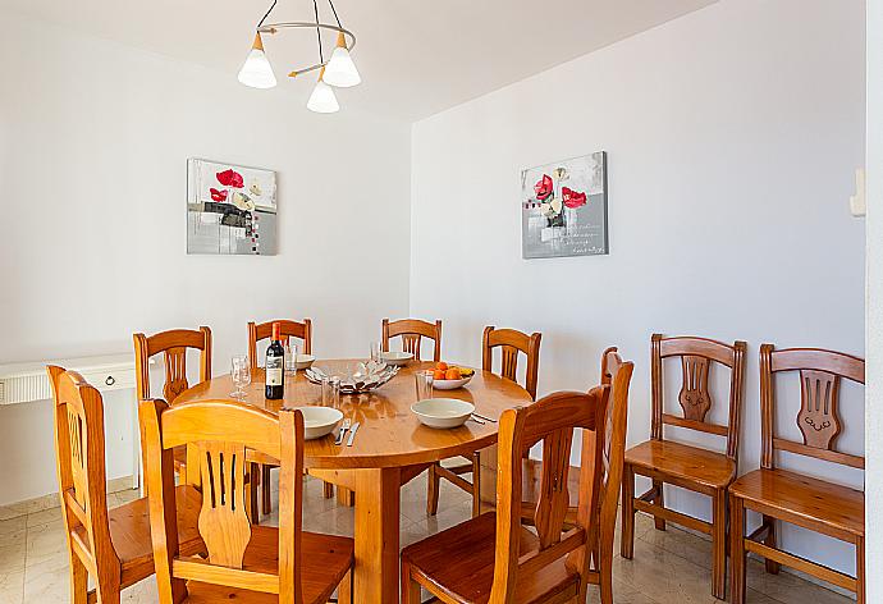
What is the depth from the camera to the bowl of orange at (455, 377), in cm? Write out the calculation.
Opposite edges: (432, 372), (474, 376)
True size across the line of sight ~ 17.4 cm
Size in the image = sqrt((474 - 432)**2 + (376 - 372)**2) = 42 px
Focal length ~ 540 px
Distance from the camera = focal length * true size / size in the image = 540 * 17.4 / 42 = 223.7 cm
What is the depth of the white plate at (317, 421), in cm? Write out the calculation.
Opposite edges: (303, 418), (343, 418)
True size across the line of sight ~ 12.8 cm
Size in the image = 343 - 303 = 40 px
Distance from the camera = focal length * true size / size in the image = 540 * 12.8 / 40 = 172.8 cm
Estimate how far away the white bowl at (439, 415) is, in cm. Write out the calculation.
Opposite edges: (411, 411), (474, 411)
True size across the line of sight ~ 21.4 cm
Size in the image = 474 - 411 = 63 px
Distance from the camera = focal length * true size / size in the image = 540 * 21.4 / 63 = 183.4 cm
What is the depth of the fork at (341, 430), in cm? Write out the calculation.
Opposite edges: (349, 418), (335, 444)
True size across the line of sight ~ 9.0 cm
Size in the image = sqrt((349 - 335)**2 + (444 - 418)**2) = 30 px
Distance from the camera = focal length * true size / size in the image = 540 * 9.0 / 30 = 162.0 cm
